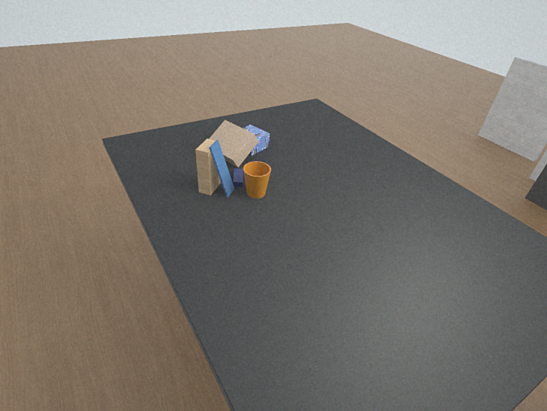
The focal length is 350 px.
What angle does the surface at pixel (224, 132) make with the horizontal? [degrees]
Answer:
31
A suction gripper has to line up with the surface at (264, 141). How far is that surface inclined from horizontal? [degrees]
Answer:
90
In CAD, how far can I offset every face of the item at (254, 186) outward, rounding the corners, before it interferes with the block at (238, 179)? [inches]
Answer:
0.8
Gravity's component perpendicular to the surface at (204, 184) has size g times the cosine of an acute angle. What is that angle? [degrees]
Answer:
90
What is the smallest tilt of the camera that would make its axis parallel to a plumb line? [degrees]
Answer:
51
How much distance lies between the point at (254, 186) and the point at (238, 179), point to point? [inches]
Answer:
3.9
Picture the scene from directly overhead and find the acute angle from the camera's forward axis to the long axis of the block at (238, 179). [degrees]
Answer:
6
